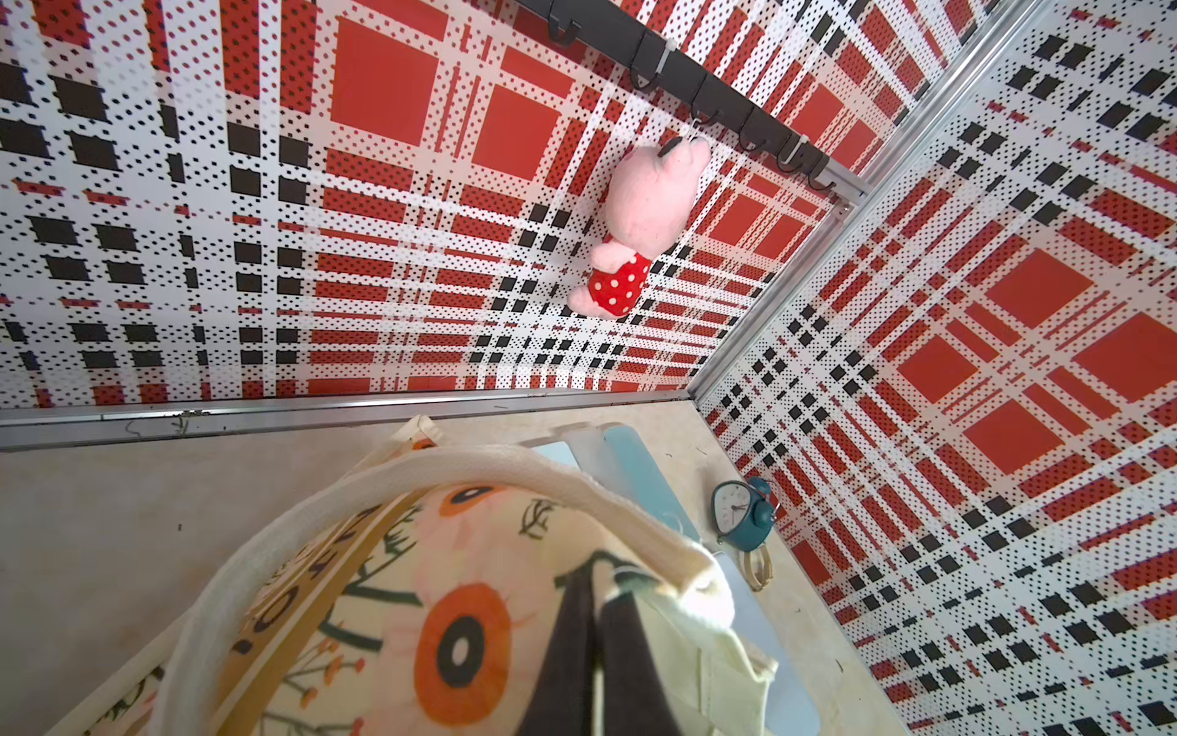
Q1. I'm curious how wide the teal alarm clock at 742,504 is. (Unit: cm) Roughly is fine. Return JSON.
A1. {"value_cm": 9}

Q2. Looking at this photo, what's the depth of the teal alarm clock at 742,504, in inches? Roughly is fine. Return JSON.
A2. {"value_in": 25}

